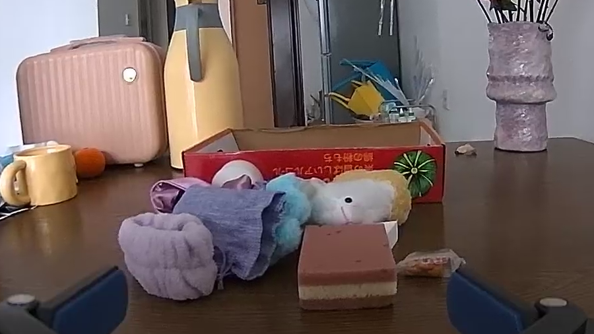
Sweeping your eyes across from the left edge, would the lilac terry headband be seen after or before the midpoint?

before

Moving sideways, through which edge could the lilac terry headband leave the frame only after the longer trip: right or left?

right

